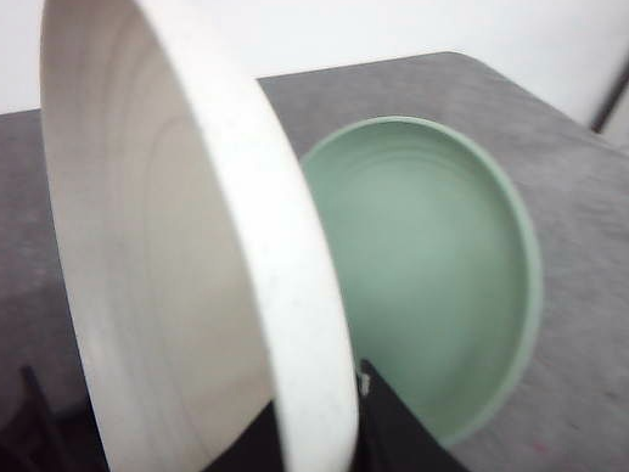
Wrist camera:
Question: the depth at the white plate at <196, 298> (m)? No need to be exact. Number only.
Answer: 0.18

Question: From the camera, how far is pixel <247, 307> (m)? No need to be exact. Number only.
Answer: 0.16

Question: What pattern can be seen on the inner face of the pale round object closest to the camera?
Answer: It has faint, curved lines that look like wood grain.

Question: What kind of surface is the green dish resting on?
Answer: A mottled dark grey tabletop

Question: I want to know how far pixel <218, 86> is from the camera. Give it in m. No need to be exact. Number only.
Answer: 0.08

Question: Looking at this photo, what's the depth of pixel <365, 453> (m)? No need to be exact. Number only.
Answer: 0.09

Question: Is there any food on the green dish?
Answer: No, the green dish is empty.

